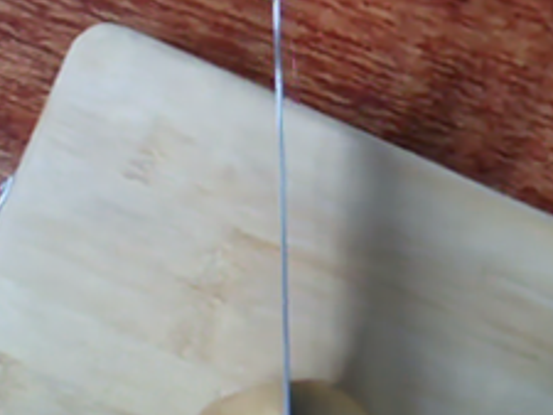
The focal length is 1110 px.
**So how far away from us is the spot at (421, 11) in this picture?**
0.317 m

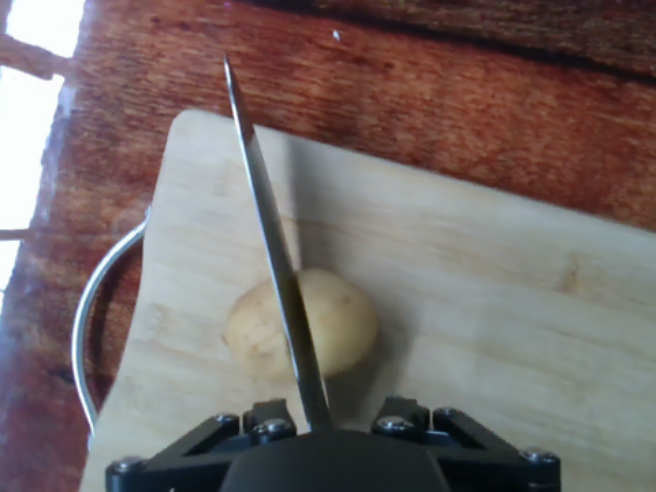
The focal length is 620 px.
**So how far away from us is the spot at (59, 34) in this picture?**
0.317 m

